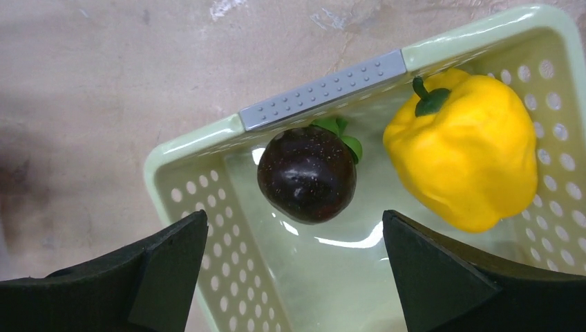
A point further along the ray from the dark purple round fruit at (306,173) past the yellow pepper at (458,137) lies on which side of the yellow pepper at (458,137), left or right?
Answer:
Right
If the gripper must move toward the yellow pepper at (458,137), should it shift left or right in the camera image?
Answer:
Right
